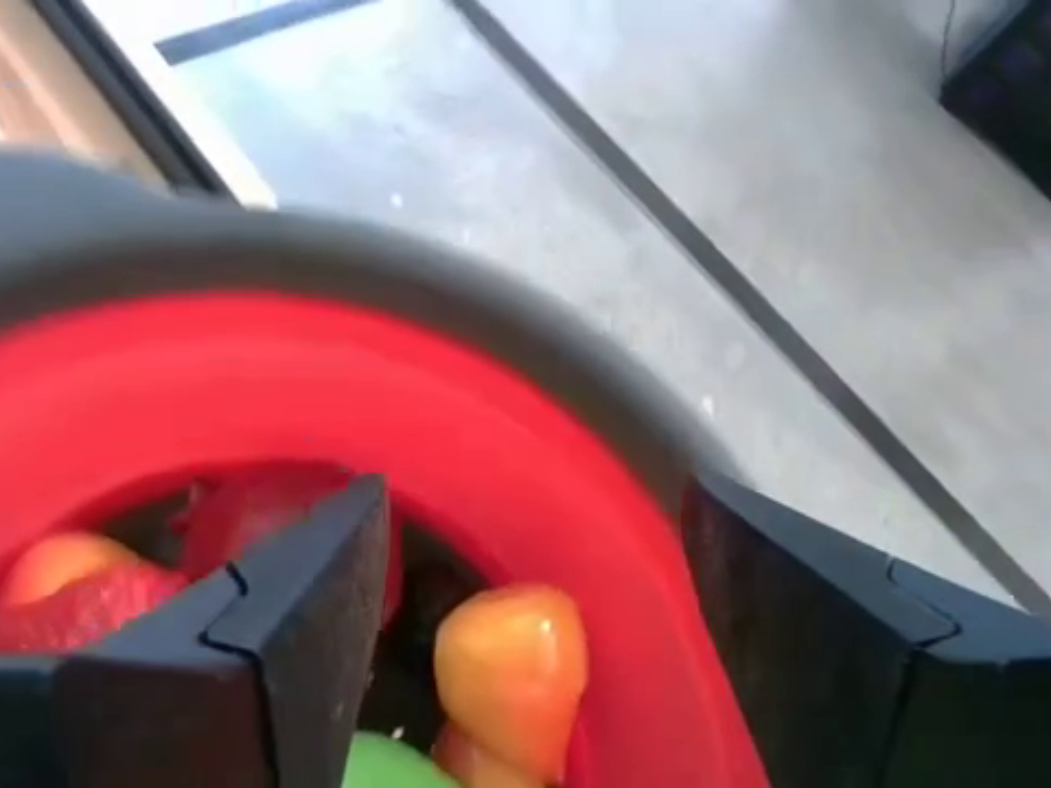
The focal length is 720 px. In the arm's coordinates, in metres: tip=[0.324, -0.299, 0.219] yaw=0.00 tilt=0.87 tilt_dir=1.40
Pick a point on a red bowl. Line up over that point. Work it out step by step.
Red bowl: at (336, 375)
Spot straight below the gripper: (484, 585)
Offset right in the picture ≈ -0.035 m
Offset up in the picture ≈ 0.039 m
Picture right, in the arm's axes = (cos(yaw), sin(yaw)) = (cos(0.00), sin(0.00)) = (1.000, 0.000)
Picture up, in the arm's axes = (-sin(yaw), cos(yaw)) = (0.000, 1.000)
Move = offset right × picture right + offset up × picture up = -0.035 × (1.000, 0.000) + 0.039 × (0.000, 1.000) = (-0.035, 0.039) m
Goal = tip + move = (0.324, -0.299) + (-0.035, 0.039) = (0.289, -0.260) m
Distance to move = √((-0.035)² + 0.039²) = 0.052 m
Already lined up (within 0.02 m)? 0.052 ≥ 0.02, so no
